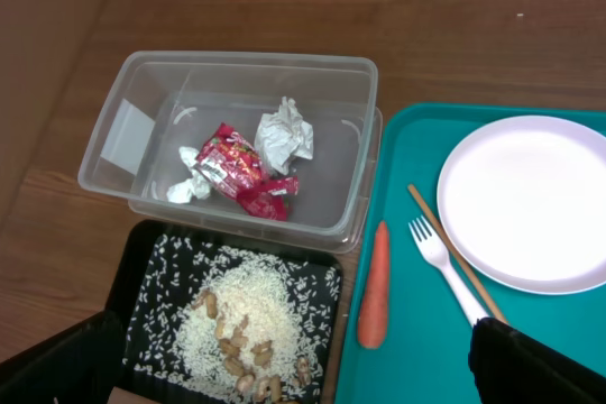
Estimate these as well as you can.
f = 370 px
Which way is the red wrapper located at (x=231, y=167), left or right of the gripper jaws? Tell me briefly.
I'd say left.
which closer to fingertip, the teal tray located at (x=595, y=324) or the orange carrot
Tell me briefly.
The orange carrot, it's closer.
how much do we translate the arm in the plane at right angles to the fingers to target the black tray located at (x=148, y=386)
Measure in inches. Tell me briefly.
I'd say 6.8 inches left and 11.9 inches down.
After going 10 inches forward, am I still short of the black tray located at (x=148, y=386)? (Y/N)
N
Determine the left-right offset of the plate located at (x=545, y=202) from the fingertips. Measure in inches. Tell me briefly.
For the plate located at (x=545, y=202): 10.0 inches right.
